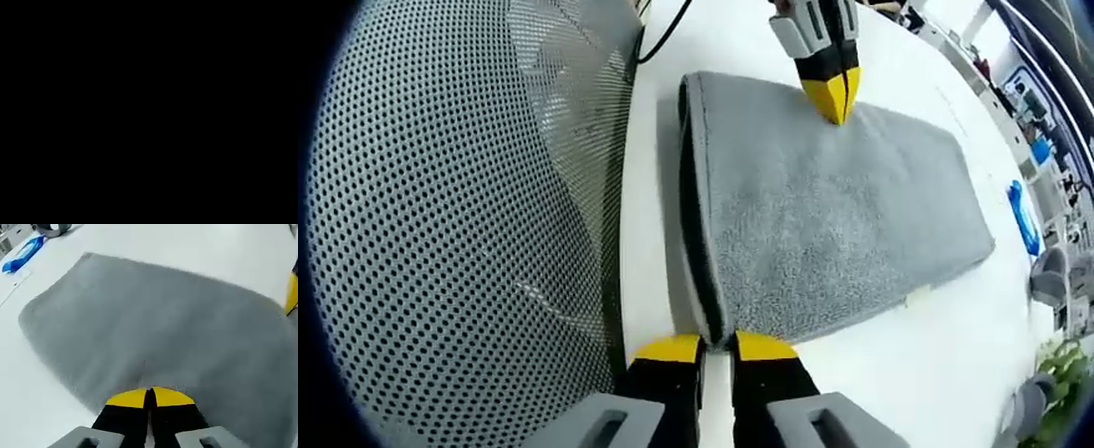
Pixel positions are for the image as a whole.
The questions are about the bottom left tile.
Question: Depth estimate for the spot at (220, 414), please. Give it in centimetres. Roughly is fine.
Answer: 12 centimetres

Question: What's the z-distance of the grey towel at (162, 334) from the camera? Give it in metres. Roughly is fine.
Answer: 0.17 metres

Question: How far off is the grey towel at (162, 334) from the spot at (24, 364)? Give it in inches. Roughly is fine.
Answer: 7 inches

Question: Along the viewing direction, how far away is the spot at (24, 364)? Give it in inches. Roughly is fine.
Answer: 7 inches

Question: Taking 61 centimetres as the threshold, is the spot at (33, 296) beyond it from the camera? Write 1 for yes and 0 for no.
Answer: 0

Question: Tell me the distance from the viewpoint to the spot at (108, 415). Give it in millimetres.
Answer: 76 millimetres

